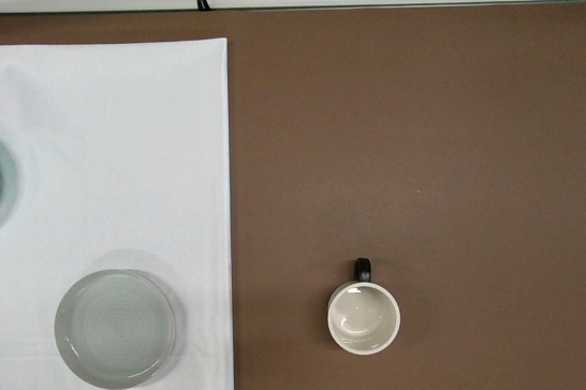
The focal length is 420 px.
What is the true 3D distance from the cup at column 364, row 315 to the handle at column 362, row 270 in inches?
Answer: Best guess: 3.1 inches.
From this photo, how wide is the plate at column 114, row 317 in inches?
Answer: Probably around 7.3 inches.
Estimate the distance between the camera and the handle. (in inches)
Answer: 23.2 inches from the camera.
